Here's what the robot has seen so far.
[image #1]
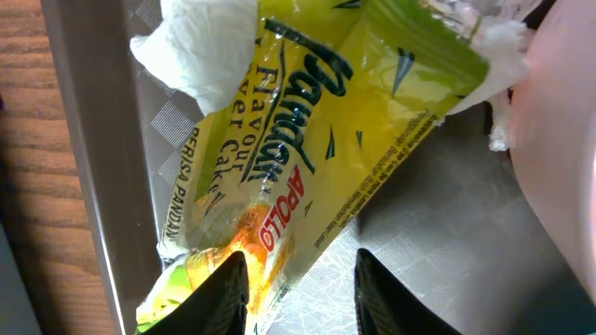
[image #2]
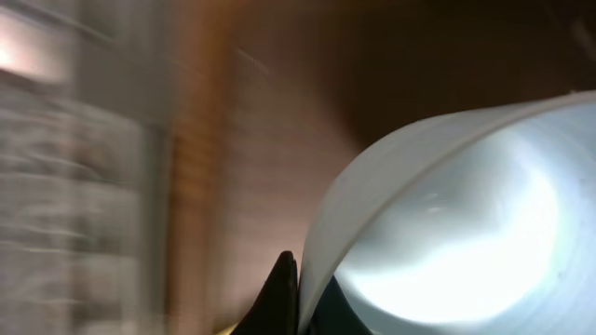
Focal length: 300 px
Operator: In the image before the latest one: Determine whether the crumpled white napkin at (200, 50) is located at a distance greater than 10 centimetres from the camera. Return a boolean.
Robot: false
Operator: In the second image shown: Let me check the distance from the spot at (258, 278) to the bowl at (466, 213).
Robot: 15.6 centimetres
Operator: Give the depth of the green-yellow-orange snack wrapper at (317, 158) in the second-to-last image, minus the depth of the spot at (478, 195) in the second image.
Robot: -4.2 centimetres
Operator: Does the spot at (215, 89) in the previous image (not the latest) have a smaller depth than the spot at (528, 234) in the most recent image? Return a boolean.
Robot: true
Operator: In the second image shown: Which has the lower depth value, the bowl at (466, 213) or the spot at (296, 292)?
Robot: the spot at (296, 292)
